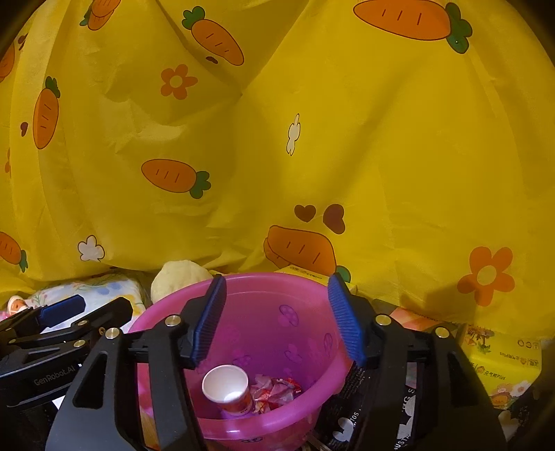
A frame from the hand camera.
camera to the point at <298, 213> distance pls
~0.355 meters
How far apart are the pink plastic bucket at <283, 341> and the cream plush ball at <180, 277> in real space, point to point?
~0.225 meters
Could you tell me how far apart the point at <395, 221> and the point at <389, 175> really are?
~0.062 meters
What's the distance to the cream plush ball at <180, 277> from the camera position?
~0.376 meters
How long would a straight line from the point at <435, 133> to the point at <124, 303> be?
~0.331 meters
